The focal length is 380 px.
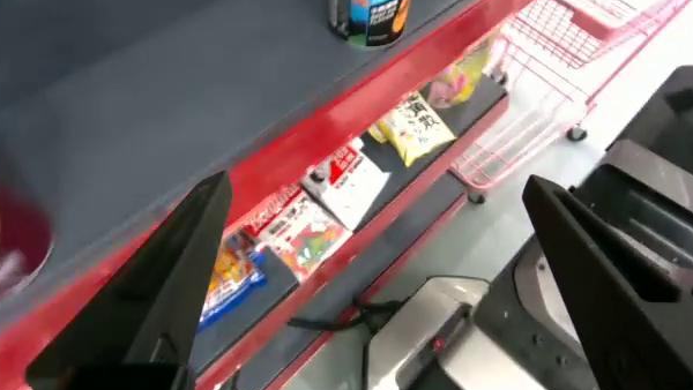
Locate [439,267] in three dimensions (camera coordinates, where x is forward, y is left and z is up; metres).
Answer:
(1.234, -0.307, -0.238)

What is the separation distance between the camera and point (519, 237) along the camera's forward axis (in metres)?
1.32

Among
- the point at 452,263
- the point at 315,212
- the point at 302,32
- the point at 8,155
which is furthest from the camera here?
the point at 452,263

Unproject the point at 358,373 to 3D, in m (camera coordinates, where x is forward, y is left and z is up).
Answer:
(1.037, -0.035, -0.497)

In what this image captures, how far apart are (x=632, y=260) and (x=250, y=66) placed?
27.8 centimetres

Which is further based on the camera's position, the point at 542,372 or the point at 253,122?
the point at 542,372

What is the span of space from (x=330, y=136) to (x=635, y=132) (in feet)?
1.31

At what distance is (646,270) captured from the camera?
8.7cm

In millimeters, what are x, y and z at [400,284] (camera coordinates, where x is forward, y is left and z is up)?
(1187, -171, -284)

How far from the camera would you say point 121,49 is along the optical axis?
11.88 inches

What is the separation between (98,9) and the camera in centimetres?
32.2

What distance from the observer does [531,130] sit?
1.42m

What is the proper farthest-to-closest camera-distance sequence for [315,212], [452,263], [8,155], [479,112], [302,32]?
[452,263] → [479,112] → [315,212] → [302,32] → [8,155]

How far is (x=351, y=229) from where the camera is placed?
2.252ft

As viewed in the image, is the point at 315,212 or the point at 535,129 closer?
the point at 315,212

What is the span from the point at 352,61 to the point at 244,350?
0.50 m

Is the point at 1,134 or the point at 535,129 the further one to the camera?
the point at 535,129

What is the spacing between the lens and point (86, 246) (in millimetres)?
223

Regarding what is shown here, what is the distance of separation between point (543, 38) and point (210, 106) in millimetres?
771

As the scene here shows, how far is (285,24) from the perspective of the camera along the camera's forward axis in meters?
0.32

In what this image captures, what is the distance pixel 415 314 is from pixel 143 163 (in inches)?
32.18

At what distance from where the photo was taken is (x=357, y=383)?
1027 millimetres

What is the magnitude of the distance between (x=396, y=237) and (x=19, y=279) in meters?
1.00
